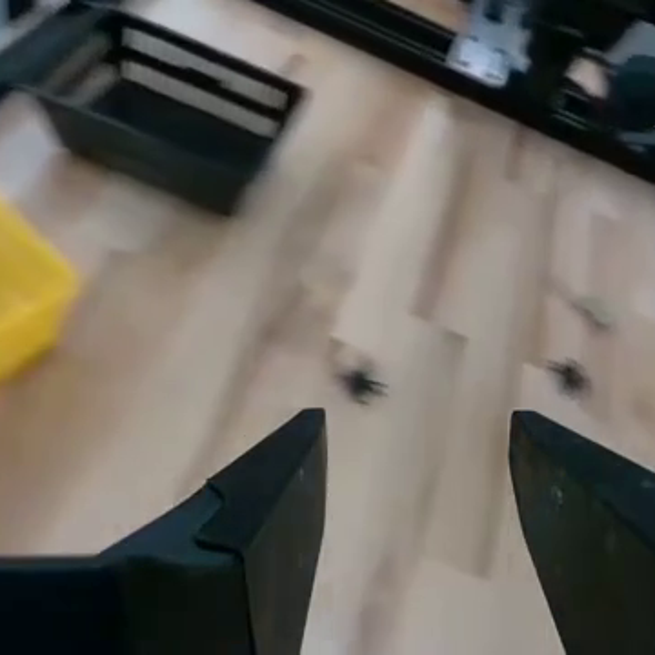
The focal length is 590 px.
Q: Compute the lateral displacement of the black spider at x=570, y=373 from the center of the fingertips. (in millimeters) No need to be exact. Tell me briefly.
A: About 134 mm right.
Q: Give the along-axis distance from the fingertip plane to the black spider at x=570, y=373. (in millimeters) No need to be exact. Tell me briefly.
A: 290 mm from the fingertips.
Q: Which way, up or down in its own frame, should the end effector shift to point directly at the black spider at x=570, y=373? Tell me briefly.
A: You'd move down.
